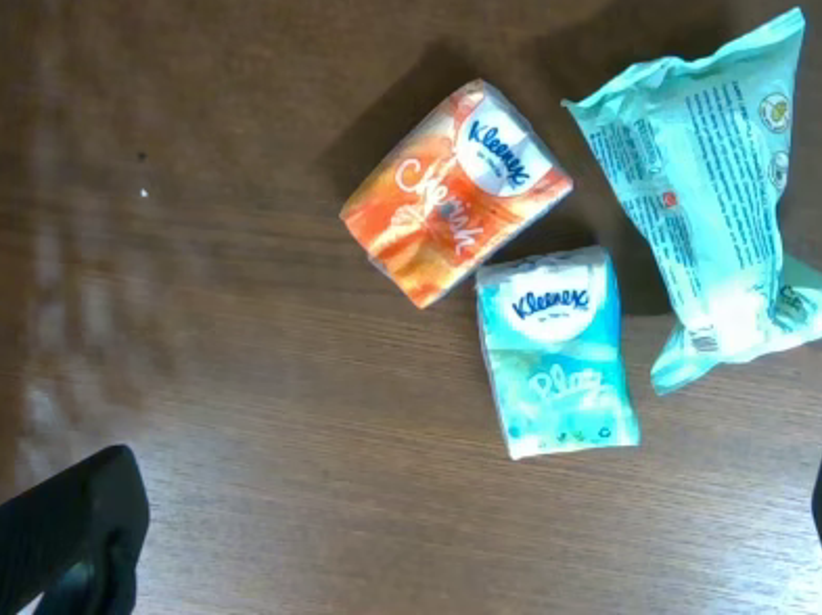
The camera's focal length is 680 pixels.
What's the image-vertical offset of the green wipes pouch seen at x=685, y=122 from the gripper's line in the wrist camera?
Up: 9 mm
Which side would I find the green wipes pouch seen at x=685, y=122 on relative to my fingers, left or right?
Right
Where does the orange packet sit laterally compared with the fingertips?
Left: 6 mm
